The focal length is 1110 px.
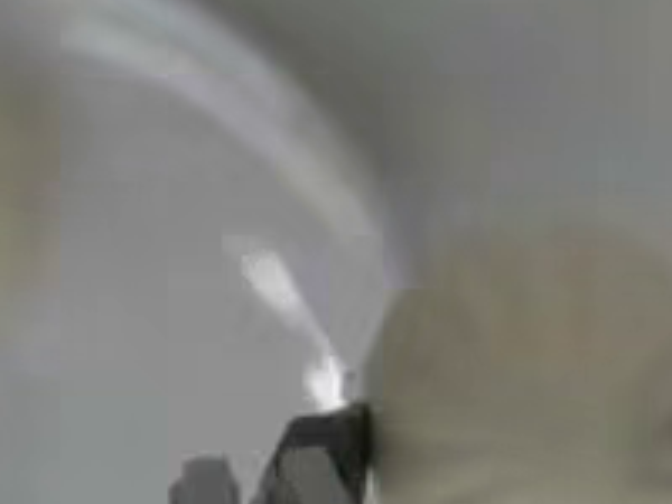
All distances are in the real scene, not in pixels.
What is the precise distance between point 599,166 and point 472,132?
51mm

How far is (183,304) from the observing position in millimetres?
354

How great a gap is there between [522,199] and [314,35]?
8.9 cm

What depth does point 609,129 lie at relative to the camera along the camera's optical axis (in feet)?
1.267

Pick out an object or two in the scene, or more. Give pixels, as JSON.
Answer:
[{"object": "round bun", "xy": [549, 384]}]

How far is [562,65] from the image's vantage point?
38.1cm

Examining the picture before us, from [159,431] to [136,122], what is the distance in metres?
0.094

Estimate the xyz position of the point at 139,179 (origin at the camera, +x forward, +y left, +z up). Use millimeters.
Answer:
(347, 58, 22)

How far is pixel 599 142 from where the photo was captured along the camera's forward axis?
38.5 cm

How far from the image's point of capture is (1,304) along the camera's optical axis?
1.123ft

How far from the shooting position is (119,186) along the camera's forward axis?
1.136 feet

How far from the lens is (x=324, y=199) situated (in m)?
0.360

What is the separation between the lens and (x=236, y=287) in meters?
0.357

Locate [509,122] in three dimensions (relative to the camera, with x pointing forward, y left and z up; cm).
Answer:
(37.4, -6.0, 4.4)

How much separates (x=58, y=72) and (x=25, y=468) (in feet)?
0.383
